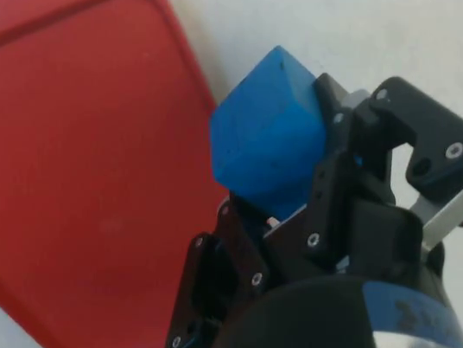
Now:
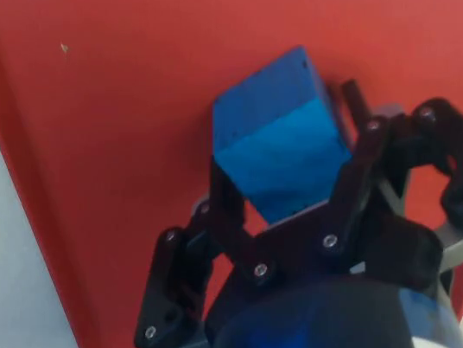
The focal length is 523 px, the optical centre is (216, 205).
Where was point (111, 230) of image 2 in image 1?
[12, 254]
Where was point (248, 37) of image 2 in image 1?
[15, 115]
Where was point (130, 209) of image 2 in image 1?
[14, 238]
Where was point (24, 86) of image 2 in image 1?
out of view
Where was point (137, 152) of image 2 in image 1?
out of view
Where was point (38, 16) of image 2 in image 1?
out of view
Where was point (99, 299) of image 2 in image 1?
[34, 304]
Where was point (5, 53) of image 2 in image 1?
out of view
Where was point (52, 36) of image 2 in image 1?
out of view
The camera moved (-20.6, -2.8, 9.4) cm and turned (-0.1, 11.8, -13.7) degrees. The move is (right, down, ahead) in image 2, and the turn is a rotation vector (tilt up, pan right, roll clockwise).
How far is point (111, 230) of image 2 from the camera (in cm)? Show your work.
Match in image 1: (12, 254)
Lens distortion: small
Corrected for the turn = (12, 254) rotated by (0.1, -11.8, 13.7) degrees = (-131, 189)
Shift in x = -131 − 111 = -242 px
Pixels from centre = -131 − 216 = -347 px
Depth = (focal length × move right − pixels from centre × move ahead) / shift = (523 × (-20.6) − (-347) × 9.4) / (-242) = (-10773.8 − (-3261.8)) / (-242) = -7512 / (-242) = 31.0 cm
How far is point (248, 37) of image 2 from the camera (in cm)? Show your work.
Match in image 1: (15, 115)
Lens distortion: small
Corrected for the turn = (15, 115) rotated by (0.1, -11.8, 13.7) degrees = (-89, 41)
Shift in x = -89 − 248 = -337 px
Pixels from centre = -89 − 216 = -305 px
Depth = (focal length × move right − pixels from centre × move ahead) / shift = (523 × (-20.6) − (-305) × 9.4) / (-337) = (-10773.8 − (-2867)) / (-337) = -7906.8 / (-337) = 23.5 cm
